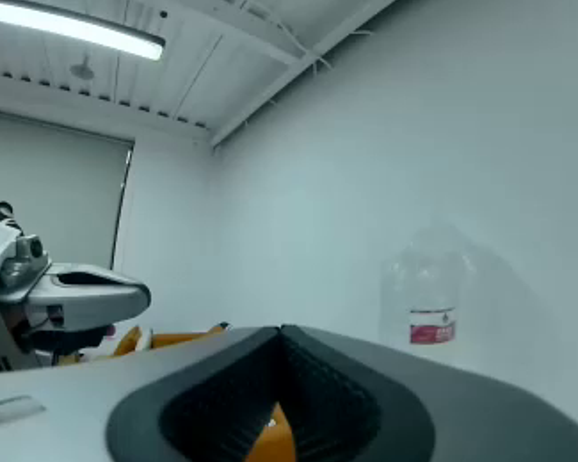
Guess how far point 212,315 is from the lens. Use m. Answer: 2.768 m.
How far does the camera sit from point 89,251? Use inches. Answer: 99.5 in.
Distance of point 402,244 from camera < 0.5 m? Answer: No.
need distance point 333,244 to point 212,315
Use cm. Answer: 185.0 cm.
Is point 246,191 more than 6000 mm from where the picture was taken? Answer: No.
